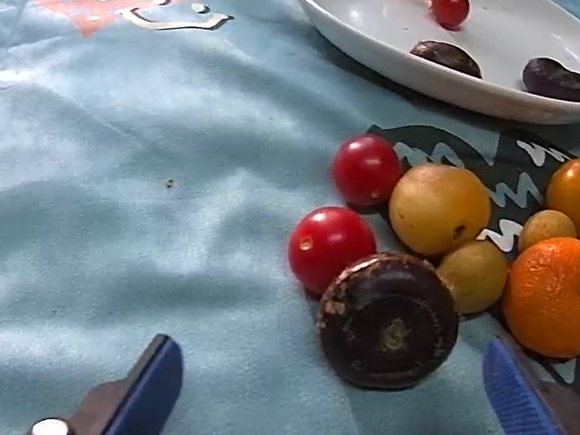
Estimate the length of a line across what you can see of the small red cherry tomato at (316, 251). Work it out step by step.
True span ≈ 2.9 cm
Edges: (292, 271), (361, 217)
Apparent span = √((361 - 292)² + (271 - 217)²) = 88 px
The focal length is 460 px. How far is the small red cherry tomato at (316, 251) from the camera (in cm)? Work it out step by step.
Depth = focal length × true span / apparent span = 460 × 2.9 / 88 = 15.2 cm
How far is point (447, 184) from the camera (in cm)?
16.9
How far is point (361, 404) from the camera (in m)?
0.138
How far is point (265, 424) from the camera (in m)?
0.129
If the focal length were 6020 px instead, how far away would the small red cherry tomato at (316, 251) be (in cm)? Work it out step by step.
Depth = focal length × true span / apparent span = 6020 × 2.9 / 88 = 198.4 cm
